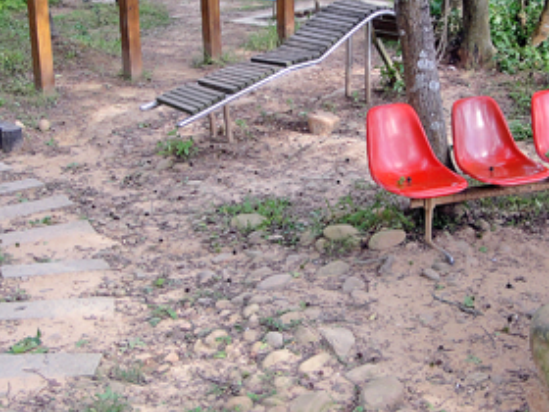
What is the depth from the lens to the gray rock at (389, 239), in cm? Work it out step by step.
Edges: (368, 239), (405, 239)
Physical size parallel to the image plane ≈ 19.6 cm
Size in the image = 405 - 368 = 37 px
Focal length ≈ 920 px
Distance = focal length · physical size / size in the image = 920 · 19.6 / 37 = 487.4 cm
